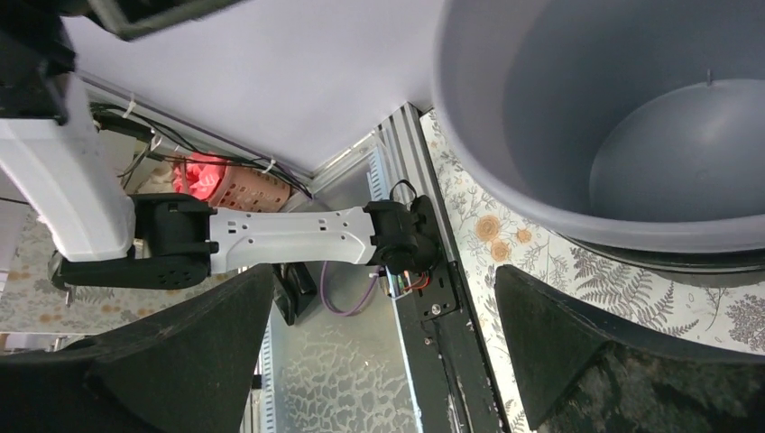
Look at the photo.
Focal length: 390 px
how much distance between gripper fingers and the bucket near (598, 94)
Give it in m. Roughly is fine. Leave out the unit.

0.34

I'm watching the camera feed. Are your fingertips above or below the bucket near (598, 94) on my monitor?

below

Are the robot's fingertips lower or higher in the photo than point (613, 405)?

higher

